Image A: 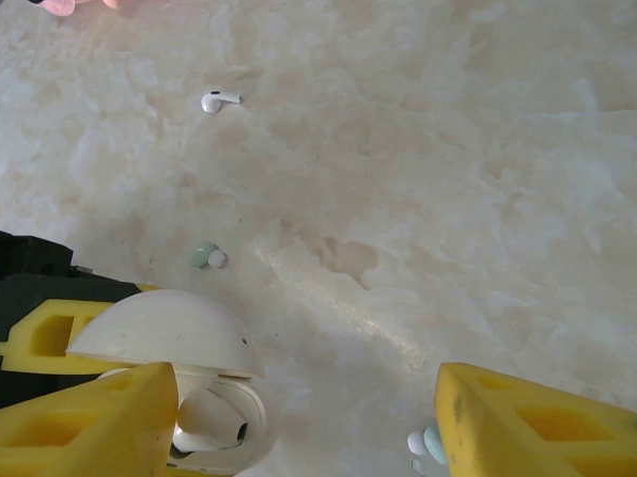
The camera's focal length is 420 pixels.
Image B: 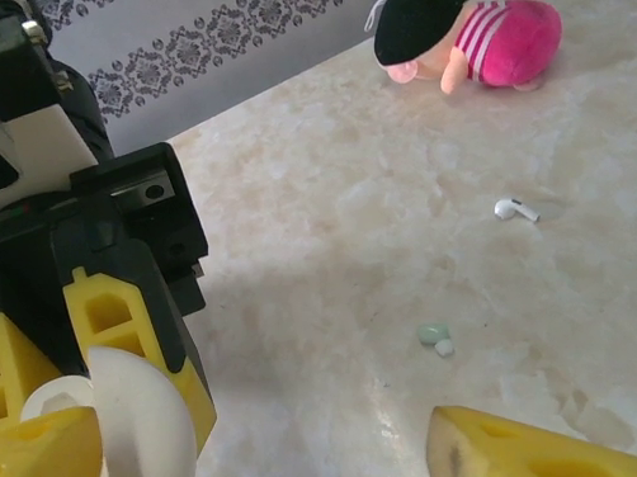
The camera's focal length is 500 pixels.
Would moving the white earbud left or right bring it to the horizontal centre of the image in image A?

right

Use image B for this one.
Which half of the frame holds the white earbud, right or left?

right

